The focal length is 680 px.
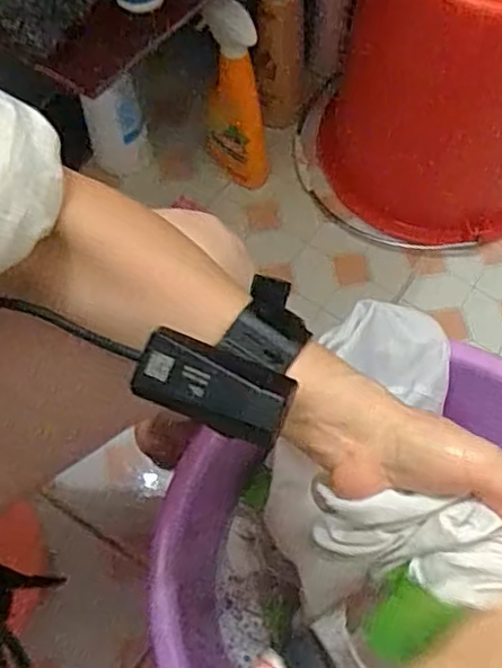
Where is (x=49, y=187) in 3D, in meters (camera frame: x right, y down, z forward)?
(-0.091, -0.067, 0.325)

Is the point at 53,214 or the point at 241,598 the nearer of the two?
the point at 53,214

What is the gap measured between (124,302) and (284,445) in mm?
379

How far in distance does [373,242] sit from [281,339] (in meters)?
0.643

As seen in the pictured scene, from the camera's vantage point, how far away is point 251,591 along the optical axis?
721 mm

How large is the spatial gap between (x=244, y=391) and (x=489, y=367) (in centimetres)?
44.5

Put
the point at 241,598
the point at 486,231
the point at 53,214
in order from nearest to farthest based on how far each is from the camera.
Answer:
the point at 53,214, the point at 241,598, the point at 486,231

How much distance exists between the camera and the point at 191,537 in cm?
76.2

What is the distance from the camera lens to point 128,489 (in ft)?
2.649

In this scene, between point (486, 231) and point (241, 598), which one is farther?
point (486, 231)

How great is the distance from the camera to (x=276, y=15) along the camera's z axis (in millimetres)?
895

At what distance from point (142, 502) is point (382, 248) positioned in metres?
0.464

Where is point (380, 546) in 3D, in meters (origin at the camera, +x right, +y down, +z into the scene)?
(0.066, 0.108, 0.337)

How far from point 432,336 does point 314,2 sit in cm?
56.1

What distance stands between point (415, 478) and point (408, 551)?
4.0 cm

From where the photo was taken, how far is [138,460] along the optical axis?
0.812m

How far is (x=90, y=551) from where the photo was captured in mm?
795

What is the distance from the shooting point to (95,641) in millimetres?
761

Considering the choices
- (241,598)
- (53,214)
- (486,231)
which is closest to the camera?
(53,214)

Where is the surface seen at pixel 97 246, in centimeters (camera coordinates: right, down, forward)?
(-7.3, -4.3, 34.0)

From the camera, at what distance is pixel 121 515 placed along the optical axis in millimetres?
804

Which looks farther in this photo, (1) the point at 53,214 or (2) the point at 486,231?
(2) the point at 486,231

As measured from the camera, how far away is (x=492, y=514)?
30.3cm
